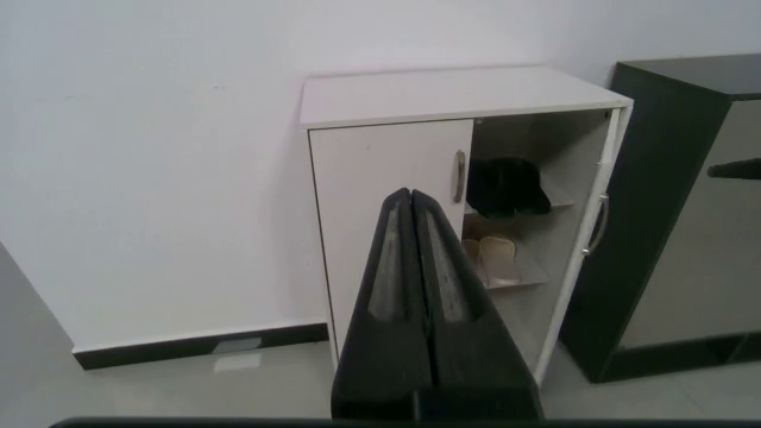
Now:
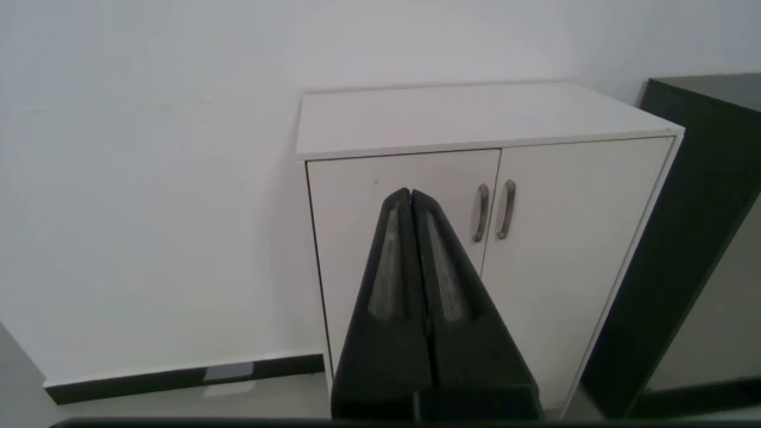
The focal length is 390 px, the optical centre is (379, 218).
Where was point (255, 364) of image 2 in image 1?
[262, 335]
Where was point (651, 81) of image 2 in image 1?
[618, 64]
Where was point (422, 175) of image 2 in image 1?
[408, 142]
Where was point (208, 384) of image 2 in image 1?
[219, 353]
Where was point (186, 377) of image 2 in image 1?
[199, 346]
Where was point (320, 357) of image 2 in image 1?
[324, 326]
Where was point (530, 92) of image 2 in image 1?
[507, 74]
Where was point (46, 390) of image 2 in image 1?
[75, 356]
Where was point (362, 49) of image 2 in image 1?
[356, 38]
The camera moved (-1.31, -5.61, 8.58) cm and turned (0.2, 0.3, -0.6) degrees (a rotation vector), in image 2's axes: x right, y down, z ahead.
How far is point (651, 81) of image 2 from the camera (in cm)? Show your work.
In image 1: (618, 64)
Lens distortion: small
With the camera's turn undone = (618, 64) rotated by (-0.2, -0.3, 0.6) degrees = (616, 69)
Shift in x = 616 - 651 = -35 px
Pixels from centre = 616 - 379 = 237 px
Depth = (focal length * move right - pixels from centre * move ahead) / shift = (390 * (-1.31) - 237 * 8.58) / (-35) = (-510.9 - 2033.46) / (-35) = -2544.36 / (-35) = 72.7 cm
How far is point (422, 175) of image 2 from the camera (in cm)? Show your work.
In image 1: (408, 142)
Lens distortion: small
With the camera's turn undone = (408, 142) rotated by (-0.2, -0.3, 0.6) degrees = (407, 144)
Shift in y = 144 - 175 = -31 px
Pixels from centre = 144 - 218 = -74 px
Depth = (focal length * move down - pixels from centre * move ahead) / shift = (390 * (-5.61) - (-74) * 8.58) / (-31) = (-2187.9 - (-634.92)) / (-31) = -1552.98 / (-31) = 50.1 cm
